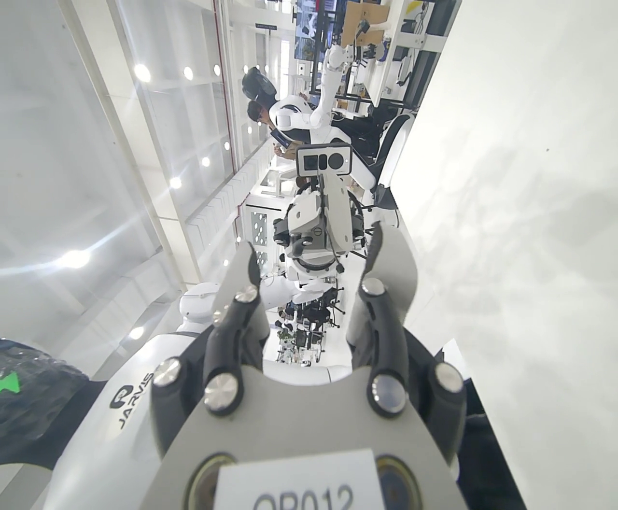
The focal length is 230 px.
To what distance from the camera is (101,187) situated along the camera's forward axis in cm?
292.6

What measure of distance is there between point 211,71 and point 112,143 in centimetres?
248.6

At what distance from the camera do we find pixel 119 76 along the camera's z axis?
2.67 m

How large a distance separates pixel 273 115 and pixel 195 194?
378.3 cm

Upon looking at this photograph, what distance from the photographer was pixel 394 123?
1721 mm

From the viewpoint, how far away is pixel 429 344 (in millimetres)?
1445

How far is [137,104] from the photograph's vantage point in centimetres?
285.4

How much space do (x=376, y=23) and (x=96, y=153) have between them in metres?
3.57

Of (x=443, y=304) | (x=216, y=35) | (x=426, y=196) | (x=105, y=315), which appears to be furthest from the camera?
(x=216, y=35)

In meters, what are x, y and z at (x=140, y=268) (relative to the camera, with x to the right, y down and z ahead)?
(-3.023, 0.444, 3.733)

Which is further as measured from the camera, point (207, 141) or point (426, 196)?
point (207, 141)

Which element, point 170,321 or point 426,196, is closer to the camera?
point 426,196

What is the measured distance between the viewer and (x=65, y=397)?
37.1 cm

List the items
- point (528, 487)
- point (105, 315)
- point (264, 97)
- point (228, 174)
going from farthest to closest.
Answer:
point (228, 174), point (105, 315), point (264, 97), point (528, 487)

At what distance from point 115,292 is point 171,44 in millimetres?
3990

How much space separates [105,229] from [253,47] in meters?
4.78

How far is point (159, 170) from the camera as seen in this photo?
3.39m

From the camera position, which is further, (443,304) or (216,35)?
(216,35)

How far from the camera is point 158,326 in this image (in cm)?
437.2

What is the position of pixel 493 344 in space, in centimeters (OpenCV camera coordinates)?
(16.8, 9.4, 20.3)

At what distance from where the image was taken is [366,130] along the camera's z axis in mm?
2162

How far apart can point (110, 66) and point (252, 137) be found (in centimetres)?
353.2

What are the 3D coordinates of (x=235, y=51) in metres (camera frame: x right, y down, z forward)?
(-1.706, -4.214, 4.739)
